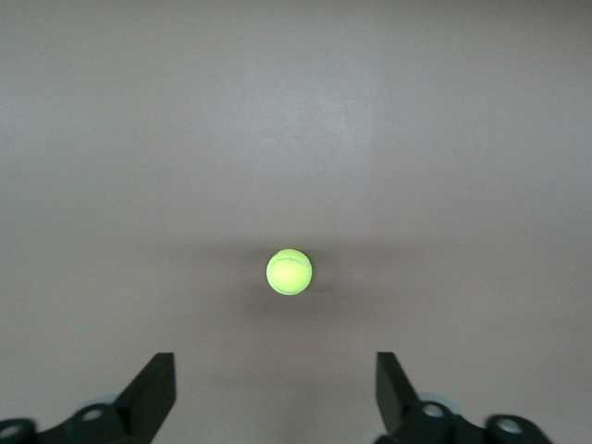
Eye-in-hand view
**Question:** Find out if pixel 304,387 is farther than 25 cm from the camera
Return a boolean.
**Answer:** true

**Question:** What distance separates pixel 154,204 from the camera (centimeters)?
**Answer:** About 53.5 cm.

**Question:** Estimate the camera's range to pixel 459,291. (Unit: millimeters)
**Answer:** It's 551 mm away.

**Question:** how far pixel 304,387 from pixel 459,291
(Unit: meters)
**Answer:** Somewhere around 0.289 m.

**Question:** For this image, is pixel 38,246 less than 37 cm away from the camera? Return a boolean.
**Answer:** false

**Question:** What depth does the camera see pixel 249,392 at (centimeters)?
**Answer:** Depth: 58.5 cm.

